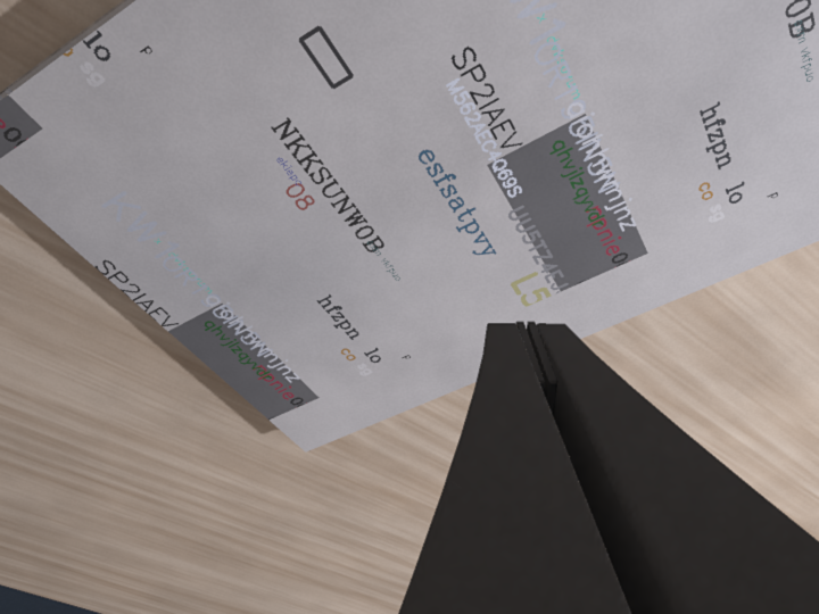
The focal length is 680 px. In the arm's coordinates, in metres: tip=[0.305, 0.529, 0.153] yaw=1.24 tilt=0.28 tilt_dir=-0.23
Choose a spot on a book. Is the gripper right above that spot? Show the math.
Book: at (414, 175)
Spot straight below the gripper: (481, 168)
Gap right in the image ~ -0.019 m
Gap up in the image ~ -0.002 m
Image right, in the arm's axes = (cos(yaw), sin(yaw)) = (cos(1.24), sin(1.24)) = (0.325, 0.946)
Image up, in the arm's axes = (-sin(yaw), cos(yaw)) = (-0.946, 0.325)
Move = gap right * image right + gap up * image up = -0.019 * (0.325, 0.946) + (-0.002) * (-0.946, 0.325) = (-0.004, -0.019) m
Target = tip + move = (0.305, 0.529) + (-0.004, -0.019) = (0.301, 0.510) m
Length of the move = sqrt((-0.004)**2 + (-0.019)**2) = 0.019 m
Lined up (within 0.02 m)? 0.019 < 0.02, so yes
